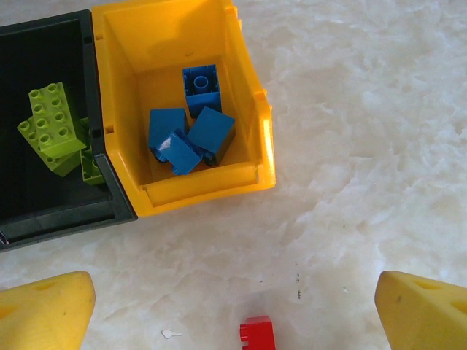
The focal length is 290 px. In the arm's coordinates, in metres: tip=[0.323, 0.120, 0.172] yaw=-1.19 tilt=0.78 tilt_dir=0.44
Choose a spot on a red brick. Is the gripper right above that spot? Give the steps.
Red brick: at (257, 334)
Going straight down, the gripper lands at: (244, 279)
Offset right in the image ≈ 0.010 m
Offset up in the image ≈ -0.037 m
Image right, in the arm's axes = (cos(yaw), sin(yaw)) = (cos(-1.19), sin(-1.19)) = (0.372, -0.928)
Image up, in the arm's axes = (-sin(yaw), cos(yaw)) = (0.928, 0.372)
Move = offset right × image right + offset up × image up = 0.010 × (0.372, -0.928) + (-0.037) × (0.928, 0.372) = (-0.031, -0.023) m
New position = tip + move = (0.323, 0.120) + (-0.031, -0.023) = (0.292, 0.097) m
Distance to move = √((-0.031)² + (-0.023)²) = 0.039 m
Lined up (within 0.02 m)? 0.039 ≥ 0.02, so no
